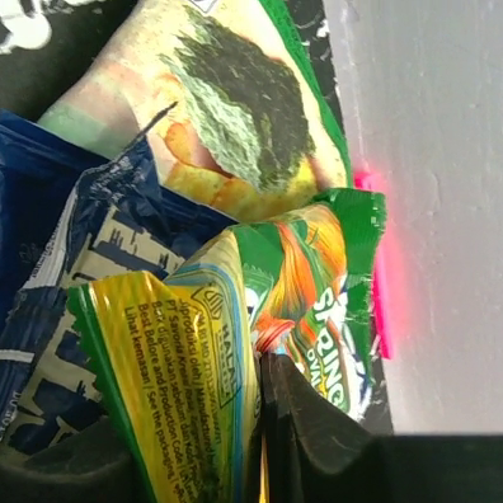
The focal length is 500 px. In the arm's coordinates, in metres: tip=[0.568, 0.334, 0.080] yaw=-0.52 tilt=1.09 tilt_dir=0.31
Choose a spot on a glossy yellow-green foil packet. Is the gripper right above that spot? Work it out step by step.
Glossy yellow-green foil packet: pixel (172, 346)
Spot straight below the gripper: (112, 336)
Offset right in the image ~ -0.057 m, ignoring height (the point only appears right of the landing spot because of the viewpoint)
Offset up in the image ~ 0.021 m
Image right, in the arm's axes = (cos(yaw), sin(yaw)) = (cos(-0.52), sin(-0.52)) = (0.868, -0.497)
Image up, in the arm's axes = (-sin(yaw), cos(yaw)) = (0.497, 0.868)
Move = offset right * image right + offset up * image up = -0.057 * (0.868, -0.497) + 0.021 * (0.497, 0.868) = (-0.039, 0.047) m
Target = tip + move = (0.568, 0.334) + (-0.039, 0.047) = (0.529, 0.381) m
Length of the move = sqrt((-0.039)**2 + 0.047**2) = 0.061 m
Lined up (within 0.02 m)? 0.061 >= 0.02, so no
